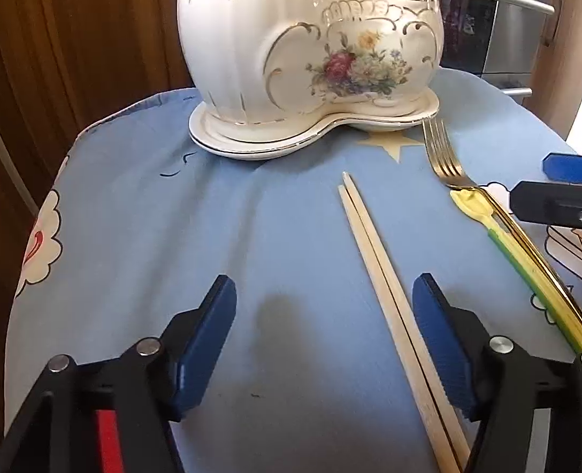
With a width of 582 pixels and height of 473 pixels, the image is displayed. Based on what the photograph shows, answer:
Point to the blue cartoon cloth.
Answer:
(219, 224)

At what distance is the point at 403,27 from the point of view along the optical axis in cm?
15.1

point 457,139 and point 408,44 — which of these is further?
point 457,139

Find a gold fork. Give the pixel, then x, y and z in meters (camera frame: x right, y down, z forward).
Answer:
(444, 154), at (0.106, -0.055, 0.204)

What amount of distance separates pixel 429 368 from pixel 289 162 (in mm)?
144

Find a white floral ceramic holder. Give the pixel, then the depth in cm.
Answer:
[271, 51], 14.0 cm

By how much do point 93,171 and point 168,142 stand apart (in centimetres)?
6.0

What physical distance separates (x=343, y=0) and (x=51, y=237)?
0.725ft

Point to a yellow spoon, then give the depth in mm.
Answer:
[470,201], 173 mm

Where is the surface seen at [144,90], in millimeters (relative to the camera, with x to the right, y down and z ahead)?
(-198, -185, 374)

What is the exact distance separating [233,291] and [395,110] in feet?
0.529

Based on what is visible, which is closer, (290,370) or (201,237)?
(290,370)

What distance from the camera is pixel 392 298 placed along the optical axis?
0.138m

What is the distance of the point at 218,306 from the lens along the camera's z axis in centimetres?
10.2

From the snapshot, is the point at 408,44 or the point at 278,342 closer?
the point at 278,342

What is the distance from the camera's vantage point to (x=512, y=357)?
2.56 inches

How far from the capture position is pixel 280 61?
0.479ft

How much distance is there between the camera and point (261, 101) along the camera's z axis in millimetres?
166

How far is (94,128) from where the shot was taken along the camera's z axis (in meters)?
0.237

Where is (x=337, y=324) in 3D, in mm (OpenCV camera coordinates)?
(19, 37, 133)

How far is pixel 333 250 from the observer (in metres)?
0.159
